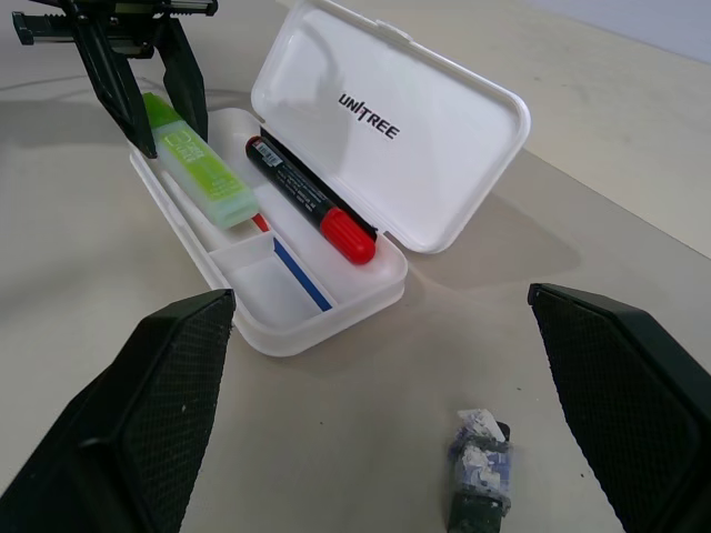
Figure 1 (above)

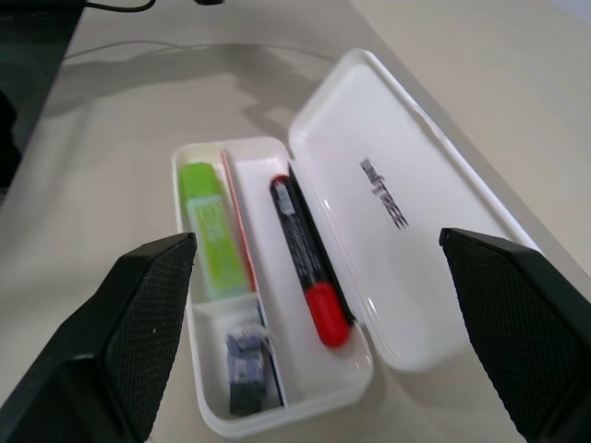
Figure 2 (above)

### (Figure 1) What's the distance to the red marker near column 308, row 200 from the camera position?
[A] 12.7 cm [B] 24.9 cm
B

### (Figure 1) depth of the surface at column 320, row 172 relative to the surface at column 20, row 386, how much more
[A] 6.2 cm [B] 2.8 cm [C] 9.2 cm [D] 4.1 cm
C

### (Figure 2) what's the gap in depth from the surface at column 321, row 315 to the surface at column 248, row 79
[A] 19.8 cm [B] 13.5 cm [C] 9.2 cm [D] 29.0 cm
A

